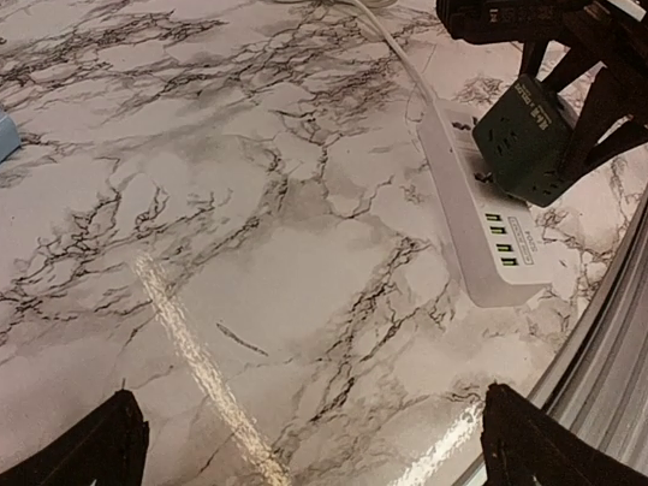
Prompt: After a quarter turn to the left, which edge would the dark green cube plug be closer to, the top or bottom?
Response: Top.

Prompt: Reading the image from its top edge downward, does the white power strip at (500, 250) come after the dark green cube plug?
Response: Yes.

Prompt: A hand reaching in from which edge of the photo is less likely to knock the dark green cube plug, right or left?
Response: Left.

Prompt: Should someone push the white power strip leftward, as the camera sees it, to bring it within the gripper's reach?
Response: Yes.

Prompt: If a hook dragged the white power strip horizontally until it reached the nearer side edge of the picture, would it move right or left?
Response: Right.

